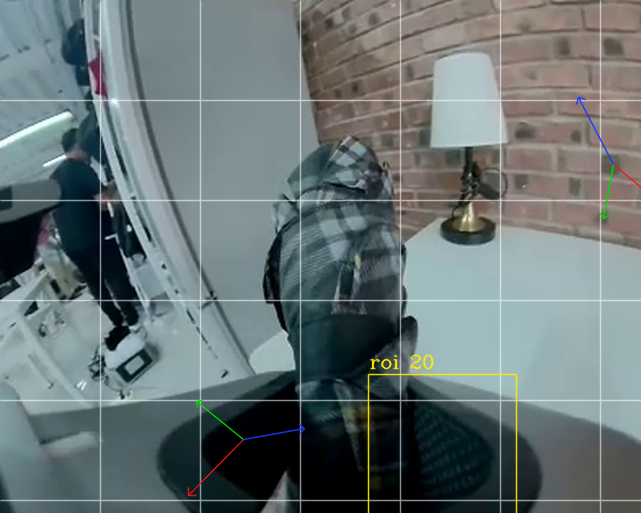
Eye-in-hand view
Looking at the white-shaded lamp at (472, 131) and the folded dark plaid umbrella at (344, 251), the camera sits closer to the folded dark plaid umbrella.
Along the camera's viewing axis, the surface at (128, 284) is 202 centimetres out.
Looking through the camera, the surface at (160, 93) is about 46 centimetres away.
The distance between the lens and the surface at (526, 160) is 41 centimetres.
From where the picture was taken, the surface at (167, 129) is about 49 centimetres away.
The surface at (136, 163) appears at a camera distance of 46 centimetres.
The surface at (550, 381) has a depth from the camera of 19 centimetres.
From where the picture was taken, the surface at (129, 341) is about 131 centimetres away.
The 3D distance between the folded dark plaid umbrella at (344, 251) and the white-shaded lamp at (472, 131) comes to 44 centimetres.
